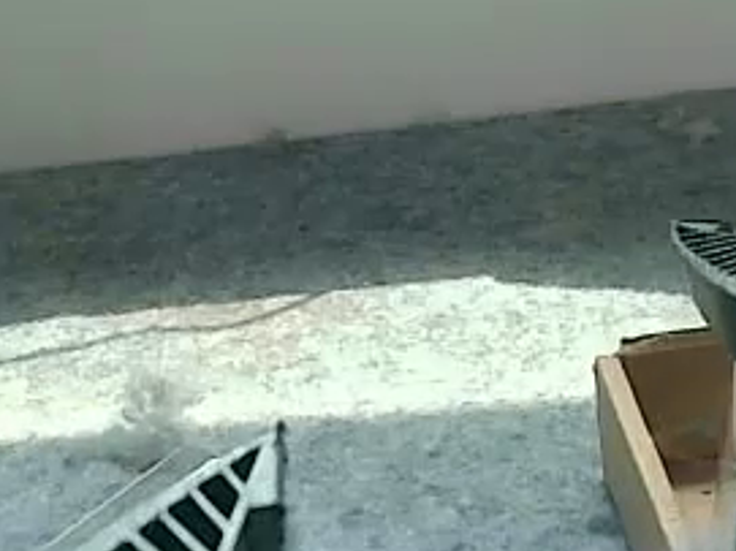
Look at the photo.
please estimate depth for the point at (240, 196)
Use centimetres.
It's 46 cm away.
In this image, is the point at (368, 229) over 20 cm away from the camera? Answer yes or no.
yes
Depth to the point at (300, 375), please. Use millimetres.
368 mm.
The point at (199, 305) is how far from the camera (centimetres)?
It's roughly 40 cm from the lens.
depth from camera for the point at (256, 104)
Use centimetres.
Its depth is about 48 cm.
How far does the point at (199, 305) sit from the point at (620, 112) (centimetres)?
Estimated: 19 cm.
